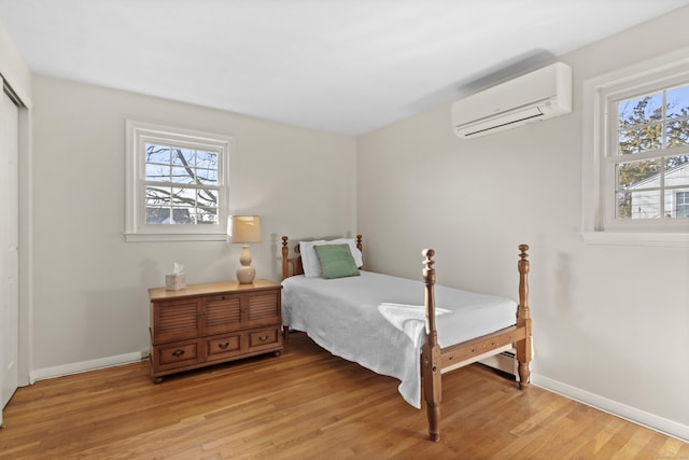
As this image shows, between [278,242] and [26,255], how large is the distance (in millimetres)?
2158

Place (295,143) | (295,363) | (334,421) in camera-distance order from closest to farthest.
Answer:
(334,421) → (295,363) → (295,143)

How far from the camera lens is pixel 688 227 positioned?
6.57 feet

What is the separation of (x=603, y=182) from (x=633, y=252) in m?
0.51

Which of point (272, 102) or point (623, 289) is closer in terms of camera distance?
point (623, 289)

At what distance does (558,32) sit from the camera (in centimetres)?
223

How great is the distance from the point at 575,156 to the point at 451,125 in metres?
1.16

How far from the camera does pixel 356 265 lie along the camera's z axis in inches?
162

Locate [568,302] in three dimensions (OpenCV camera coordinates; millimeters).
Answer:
(1624, 522, 2480)

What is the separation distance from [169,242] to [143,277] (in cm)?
38

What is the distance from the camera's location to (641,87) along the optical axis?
222cm

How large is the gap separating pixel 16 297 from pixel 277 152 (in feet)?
8.60

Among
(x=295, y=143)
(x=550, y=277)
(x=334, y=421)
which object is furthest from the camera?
(x=295, y=143)

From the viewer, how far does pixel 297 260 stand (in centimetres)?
406

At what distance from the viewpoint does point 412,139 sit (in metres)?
3.82

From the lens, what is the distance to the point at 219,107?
11.5 ft

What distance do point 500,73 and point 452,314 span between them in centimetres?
197

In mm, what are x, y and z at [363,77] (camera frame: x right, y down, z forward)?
(158, -1284, 2879)

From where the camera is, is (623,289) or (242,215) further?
(242,215)

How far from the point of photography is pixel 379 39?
7.56 feet

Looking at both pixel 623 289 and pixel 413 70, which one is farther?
pixel 413 70

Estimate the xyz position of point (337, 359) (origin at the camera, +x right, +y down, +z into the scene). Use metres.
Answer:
(-0.07, 1.21, 3.21)

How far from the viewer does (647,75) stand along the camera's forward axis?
216 centimetres
